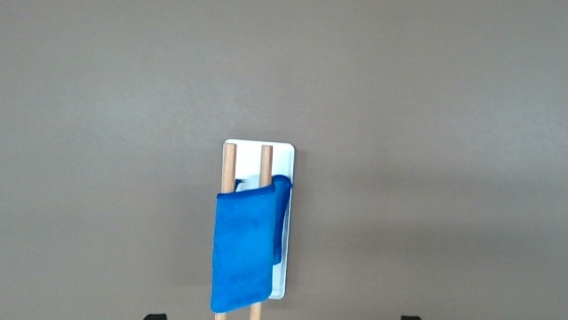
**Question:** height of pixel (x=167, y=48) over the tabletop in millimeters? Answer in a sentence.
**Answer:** Its height is 0 millimetres.

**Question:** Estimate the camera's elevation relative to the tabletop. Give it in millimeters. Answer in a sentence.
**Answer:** The camera is at 603 millimetres.

